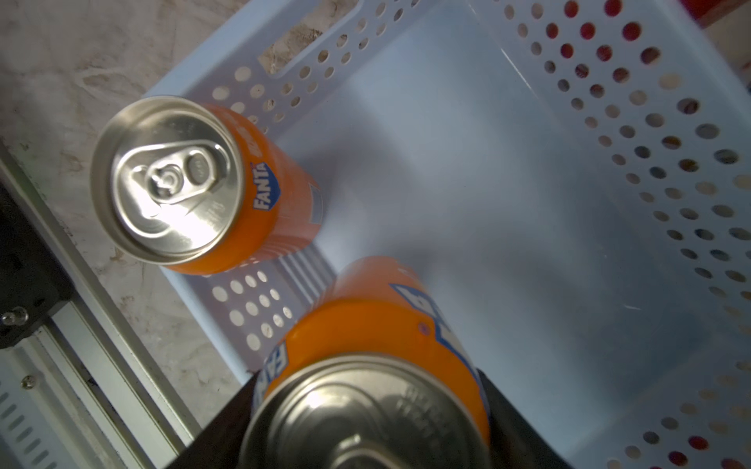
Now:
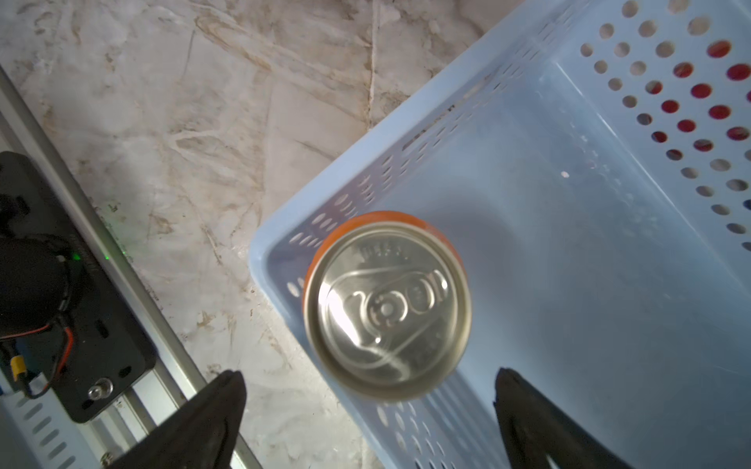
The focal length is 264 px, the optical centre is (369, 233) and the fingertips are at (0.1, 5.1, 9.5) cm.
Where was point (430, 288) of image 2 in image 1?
[209, 161]
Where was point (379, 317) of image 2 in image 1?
[161, 189]
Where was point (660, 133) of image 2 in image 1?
[550, 63]
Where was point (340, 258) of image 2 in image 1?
[130, 135]
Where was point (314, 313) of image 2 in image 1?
[106, 186]
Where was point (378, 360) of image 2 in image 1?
[166, 229]
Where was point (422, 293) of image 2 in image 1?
[202, 166]
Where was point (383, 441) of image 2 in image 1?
[213, 323]
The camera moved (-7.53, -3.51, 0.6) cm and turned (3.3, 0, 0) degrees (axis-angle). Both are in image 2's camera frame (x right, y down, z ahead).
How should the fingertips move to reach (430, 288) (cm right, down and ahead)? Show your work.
Match in image 1: (209, 161)
Lens distortion: small
Without the rotation = (209, 161) rotated by (-3.3, 0, 0) degrees = (211, 177)
Shift in x = 211 - 430 = -219 px
Pixels from centre = 211 - 369 = -158 px
Depth = (focal length * move right - pixels from centre * move ahead) / shift = (264 * (-7.53) - (-158) * 0.6) / (-219) = (-1987.92 - (-94.8)) / (-219) = -1893.12 / (-219) = 8.6 cm
Right of the camera = (x - centre x) * depth / focal length = (430 - 369) * 8.6 / 264 = 2.0 cm
Down from the camera = (y - centre y) * depth / focal length = (288 - 233) * 8.6 / 264 = 1.8 cm
From the fingertips = (right, down, depth) - fingertips = (2.0, 1.8, 8.6) - (0.1, 5.1, 9.5) = (1.9, -3.3, -0.9) cm
Would closing now pinch that exact spot? no
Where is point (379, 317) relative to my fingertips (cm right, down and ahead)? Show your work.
Match in image 1: (161, 189)
Lens distortion: small
Without the rotation = (161, 189) rotated by (-3.3, 0, 0) degrees = (163, 204)
Shift in x = 163 - 379 = -216 px
Pixels from centre = 163 - 369 = -206 px
Depth = (focal length * move right - pixels from centre * move ahead) / shift = (264 * (-7.53) - (-206) * 0.6) / (-216) = (-1987.92 - (-123.6)) / (-216) = -1864.32 / (-216) = 8.6 cm
Right of the camera ≈ 0.3 cm
Down from the camera ≈ 2.6 cm
From the fingertips = (right, down, depth) - fingertips = (0.3, 2.6, 8.6) - (0.1, 5.1, 9.5) = (0.2, -2.5, -0.9) cm
Would closing now pinch that exact spot? no
